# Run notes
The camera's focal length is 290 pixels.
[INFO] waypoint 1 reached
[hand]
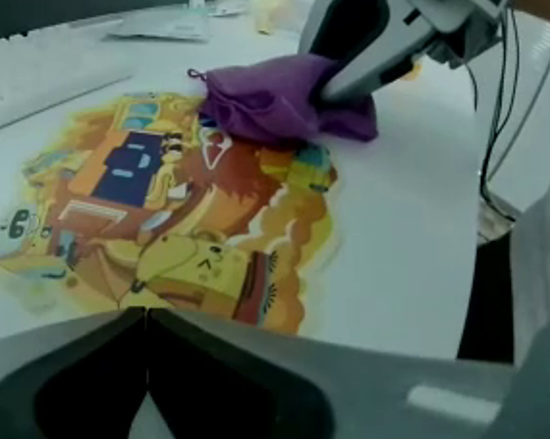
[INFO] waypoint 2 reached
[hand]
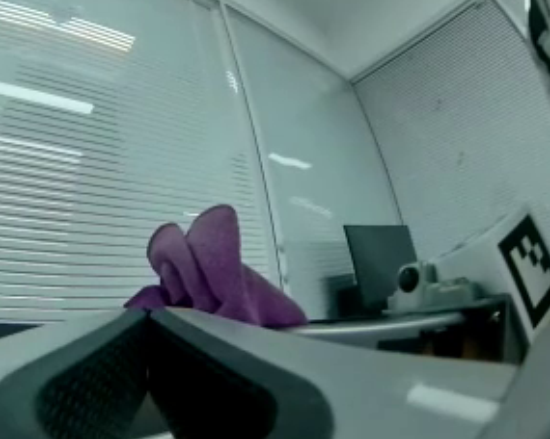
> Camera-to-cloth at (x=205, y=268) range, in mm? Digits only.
137
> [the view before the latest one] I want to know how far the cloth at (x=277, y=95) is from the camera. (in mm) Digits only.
206
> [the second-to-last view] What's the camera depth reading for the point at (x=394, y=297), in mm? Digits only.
161
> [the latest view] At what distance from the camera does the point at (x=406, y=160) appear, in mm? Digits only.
2006
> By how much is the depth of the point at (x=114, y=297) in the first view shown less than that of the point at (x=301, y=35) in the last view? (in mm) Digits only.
1720
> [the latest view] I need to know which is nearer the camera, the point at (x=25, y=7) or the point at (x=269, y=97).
point at (x=25, y=7)
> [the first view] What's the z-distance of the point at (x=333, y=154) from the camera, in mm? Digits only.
233
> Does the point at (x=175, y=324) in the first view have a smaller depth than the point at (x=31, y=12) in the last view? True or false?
true
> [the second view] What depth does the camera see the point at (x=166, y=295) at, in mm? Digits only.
148
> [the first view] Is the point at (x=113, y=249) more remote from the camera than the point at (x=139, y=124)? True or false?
false
